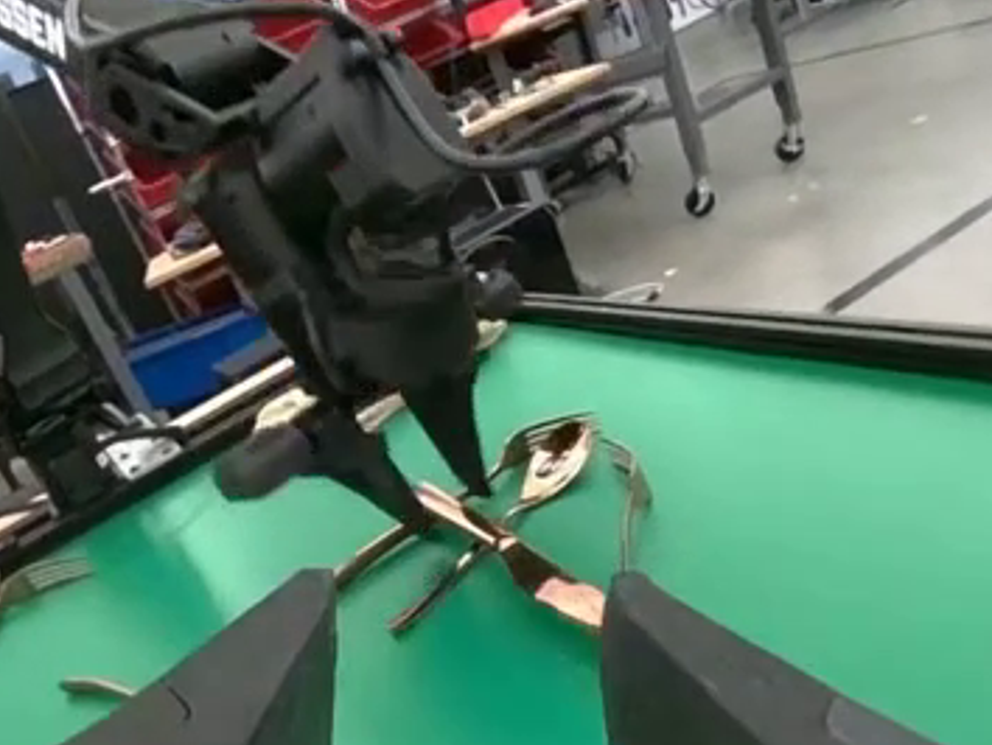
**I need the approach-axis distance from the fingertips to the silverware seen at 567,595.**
About 240 mm along the axis.

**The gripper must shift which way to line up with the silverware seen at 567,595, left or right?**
Going by the photo, right.

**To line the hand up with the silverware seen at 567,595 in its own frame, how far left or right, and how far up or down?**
The gripper should go 67 mm right and 138 mm down.

